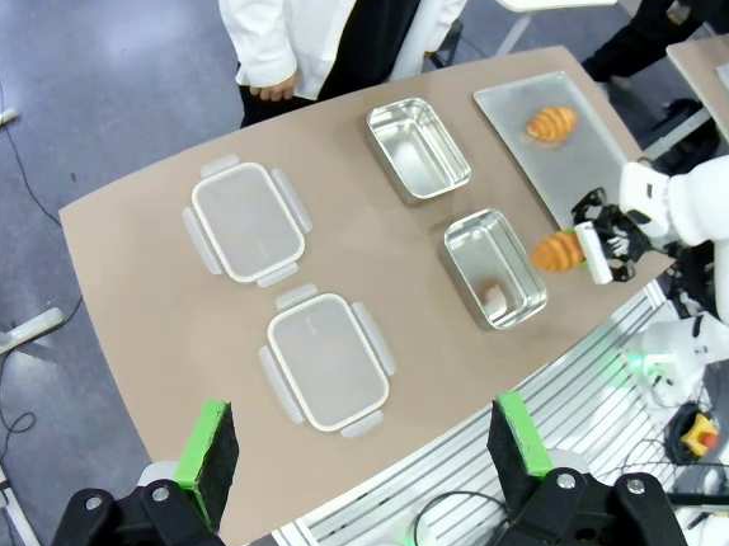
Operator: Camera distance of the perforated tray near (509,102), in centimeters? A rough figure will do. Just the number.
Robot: 90
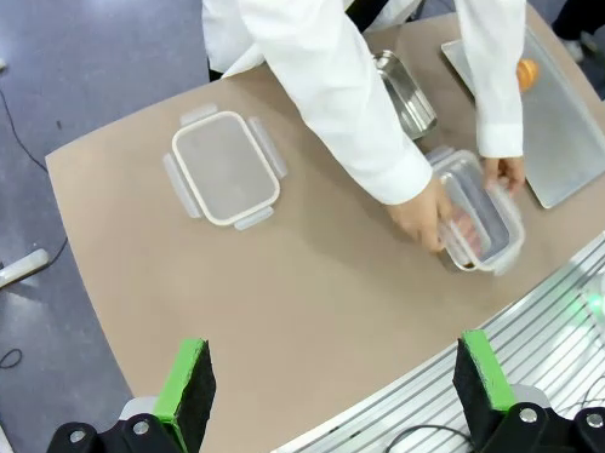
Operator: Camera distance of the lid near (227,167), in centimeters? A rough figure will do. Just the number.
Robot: 71
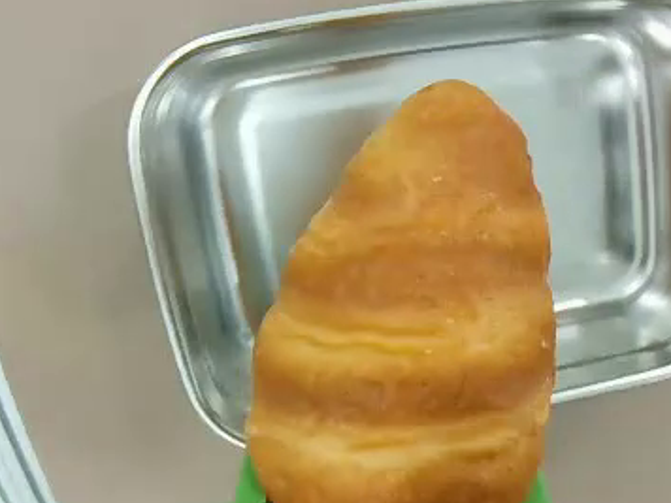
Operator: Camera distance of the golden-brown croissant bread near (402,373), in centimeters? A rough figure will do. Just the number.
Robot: 10
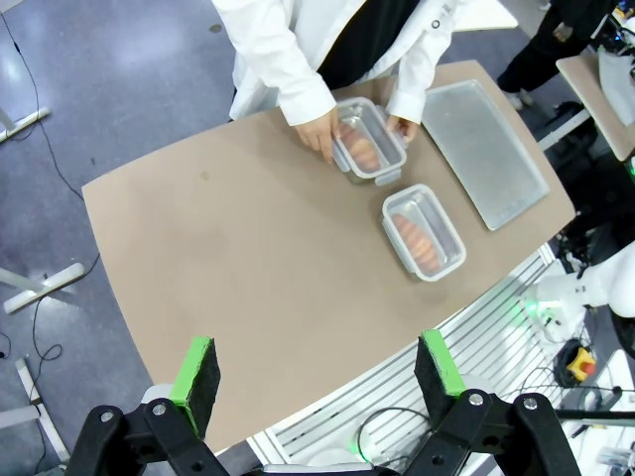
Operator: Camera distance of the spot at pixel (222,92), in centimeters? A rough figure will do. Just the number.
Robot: 177
